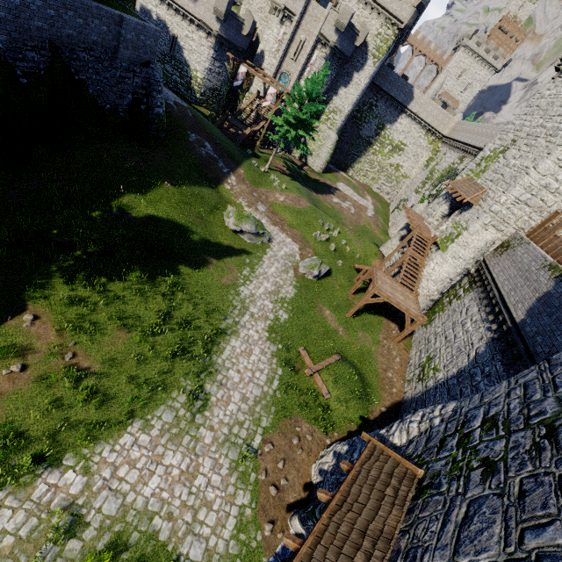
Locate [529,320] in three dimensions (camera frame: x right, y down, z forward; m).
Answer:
(10.44, 1.64, 11.83)

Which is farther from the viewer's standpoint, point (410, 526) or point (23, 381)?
point (23, 381)

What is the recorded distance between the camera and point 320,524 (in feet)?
19.5

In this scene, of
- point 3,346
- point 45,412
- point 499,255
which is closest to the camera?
point 45,412

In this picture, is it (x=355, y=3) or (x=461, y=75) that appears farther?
(x=461, y=75)

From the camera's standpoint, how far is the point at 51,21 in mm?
12250

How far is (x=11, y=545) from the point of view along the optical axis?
6582 mm

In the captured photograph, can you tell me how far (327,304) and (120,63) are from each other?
64.4ft

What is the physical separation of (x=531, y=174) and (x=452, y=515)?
2111 centimetres

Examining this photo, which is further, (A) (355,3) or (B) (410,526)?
(A) (355,3)

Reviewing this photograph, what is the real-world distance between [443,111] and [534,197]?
34.8 metres

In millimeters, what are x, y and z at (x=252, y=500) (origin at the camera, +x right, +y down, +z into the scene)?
(-982, 7565, 9664)

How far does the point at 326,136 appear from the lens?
4247 cm

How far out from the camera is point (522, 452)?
5.00m

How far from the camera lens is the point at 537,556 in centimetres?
338

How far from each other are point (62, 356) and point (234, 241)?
12.4 meters

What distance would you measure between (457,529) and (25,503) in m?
9.82

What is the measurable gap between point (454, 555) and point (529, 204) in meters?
21.7

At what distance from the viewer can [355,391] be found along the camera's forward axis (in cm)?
1520

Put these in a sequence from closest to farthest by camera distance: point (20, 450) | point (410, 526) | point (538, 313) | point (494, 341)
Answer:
point (410, 526)
point (20, 450)
point (538, 313)
point (494, 341)

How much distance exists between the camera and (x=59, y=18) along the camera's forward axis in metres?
12.5

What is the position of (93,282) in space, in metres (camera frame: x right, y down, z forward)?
(-8.20, 0.06, 12.30)

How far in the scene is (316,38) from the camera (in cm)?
3434
